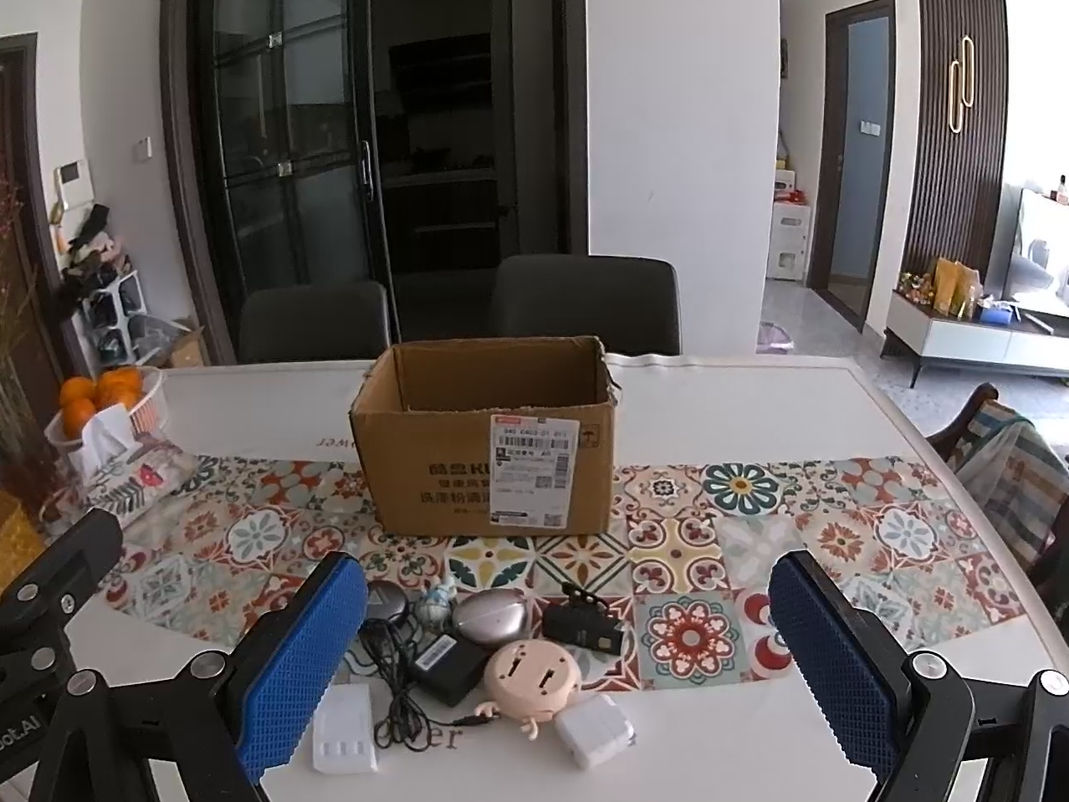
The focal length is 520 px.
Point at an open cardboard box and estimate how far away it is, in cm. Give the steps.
Position in the image: (484, 455)
Edges: (352, 439), (614, 436)
Size in pixels = √((614 − 352)² + (439 − 436)²) = 262 px
True size ≈ 23.7 cm
Depth = focal length × true size ÷ size in pixels = 520 × 23.7 ÷ 262 = 47.0 cm
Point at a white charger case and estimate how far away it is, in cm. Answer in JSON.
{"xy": [344, 738], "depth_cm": 30.6}
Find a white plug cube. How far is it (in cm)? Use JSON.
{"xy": [595, 733], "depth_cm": 30.9}
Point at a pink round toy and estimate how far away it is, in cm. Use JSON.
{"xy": [532, 679], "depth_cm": 34.3}
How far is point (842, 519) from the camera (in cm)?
51.7
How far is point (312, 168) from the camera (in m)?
1.569
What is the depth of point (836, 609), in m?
0.082
